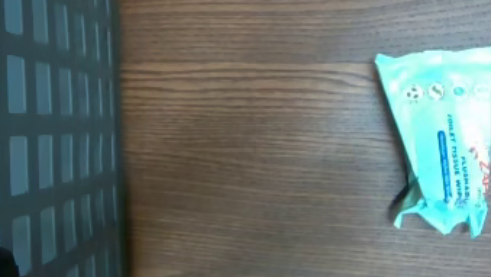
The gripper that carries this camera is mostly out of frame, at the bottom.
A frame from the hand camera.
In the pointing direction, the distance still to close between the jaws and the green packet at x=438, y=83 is 23.1 cm.
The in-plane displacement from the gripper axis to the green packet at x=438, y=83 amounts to 12.5 cm right and 5.5 cm down.
